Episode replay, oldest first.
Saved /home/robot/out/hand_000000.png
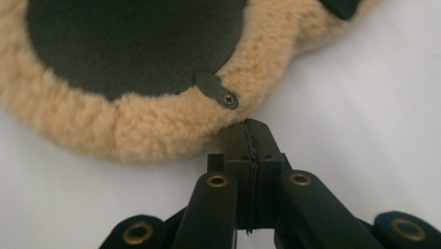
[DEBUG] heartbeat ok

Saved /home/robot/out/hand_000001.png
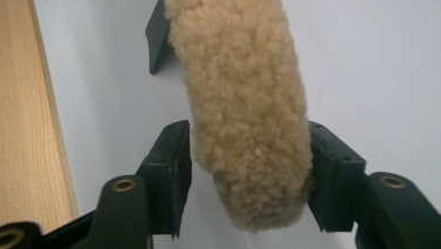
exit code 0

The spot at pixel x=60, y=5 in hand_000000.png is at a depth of 114 millimetres.
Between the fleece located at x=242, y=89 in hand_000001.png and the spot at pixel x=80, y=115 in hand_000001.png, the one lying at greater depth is the spot at pixel x=80, y=115 in hand_000001.png.
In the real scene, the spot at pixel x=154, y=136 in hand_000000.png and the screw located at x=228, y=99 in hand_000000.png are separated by 35 millimetres, point to point.
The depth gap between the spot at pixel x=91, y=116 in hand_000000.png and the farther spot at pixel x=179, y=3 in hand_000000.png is 23 millimetres.
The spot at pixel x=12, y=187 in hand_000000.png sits 134 millimetres from the camera.
